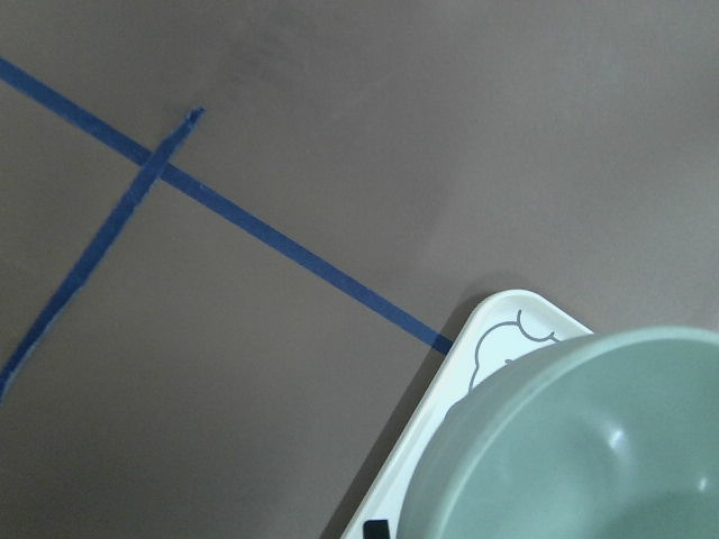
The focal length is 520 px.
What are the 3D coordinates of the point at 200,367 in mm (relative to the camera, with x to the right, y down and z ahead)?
(-90, 54, 295)

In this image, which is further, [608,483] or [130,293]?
[130,293]

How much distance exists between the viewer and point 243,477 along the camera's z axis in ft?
0.996

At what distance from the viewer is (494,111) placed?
336 mm

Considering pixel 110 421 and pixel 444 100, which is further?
pixel 444 100

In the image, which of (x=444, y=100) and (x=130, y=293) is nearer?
(x=130, y=293)

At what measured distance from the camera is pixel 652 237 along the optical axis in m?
0.370

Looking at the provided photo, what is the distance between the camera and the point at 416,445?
327 millimetres

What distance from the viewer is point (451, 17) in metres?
0.326

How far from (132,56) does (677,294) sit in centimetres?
38.9

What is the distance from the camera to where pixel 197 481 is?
0.297 m

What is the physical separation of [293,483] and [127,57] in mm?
257

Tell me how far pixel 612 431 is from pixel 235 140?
23.4 centimetres

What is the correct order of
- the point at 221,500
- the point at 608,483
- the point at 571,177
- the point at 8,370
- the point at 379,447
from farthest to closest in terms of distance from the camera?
1. the point at 571,177
2. the point at 379,447
3. the point at 221,500
4. the point at 8,370
5. the point at 608,483

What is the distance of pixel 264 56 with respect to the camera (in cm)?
29.7

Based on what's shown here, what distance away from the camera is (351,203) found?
0.314 meters

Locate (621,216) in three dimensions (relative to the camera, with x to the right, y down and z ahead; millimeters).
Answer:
(182, -39, 363)

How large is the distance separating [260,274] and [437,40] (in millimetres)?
181

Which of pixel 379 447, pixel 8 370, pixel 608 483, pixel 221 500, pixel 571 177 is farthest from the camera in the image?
pixel 571 177

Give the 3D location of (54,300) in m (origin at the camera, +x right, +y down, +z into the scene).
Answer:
(-0.161, 0.015, 0.274)

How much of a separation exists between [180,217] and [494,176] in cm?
19.5

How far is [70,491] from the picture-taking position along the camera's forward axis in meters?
0.281
